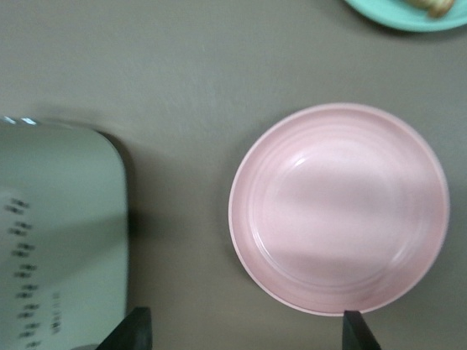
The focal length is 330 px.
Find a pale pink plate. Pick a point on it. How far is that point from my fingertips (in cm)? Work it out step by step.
Where the fingertips would meet: at (247, 328), depth ≈ 16.4 cm
Pale pink plate: at (339, 208), depth ≈ 31.8 cm
Forward = object depth - fingertip depth = 31.8 - 16.4 = 15.4 cm
Right of the fingertips ≈ 8.0 cm
Down from the fingertips ≈ -5.9 cm
Straight-line distance = √(forward² + right² + down²) = √(15.4² + 8.0² + (-5.9)²) = 18.3 cm
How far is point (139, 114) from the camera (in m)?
0.315
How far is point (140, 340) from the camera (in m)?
0.139
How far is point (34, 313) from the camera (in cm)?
20.4
